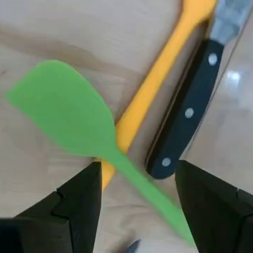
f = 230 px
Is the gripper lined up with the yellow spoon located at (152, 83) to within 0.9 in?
no
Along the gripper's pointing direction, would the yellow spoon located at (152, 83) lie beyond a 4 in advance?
no
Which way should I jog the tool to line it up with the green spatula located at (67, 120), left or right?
left
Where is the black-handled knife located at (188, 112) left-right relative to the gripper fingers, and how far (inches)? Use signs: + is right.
+1.4
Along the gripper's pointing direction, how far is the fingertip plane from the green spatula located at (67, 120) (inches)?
1.0
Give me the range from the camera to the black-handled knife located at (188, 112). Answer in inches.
5.7
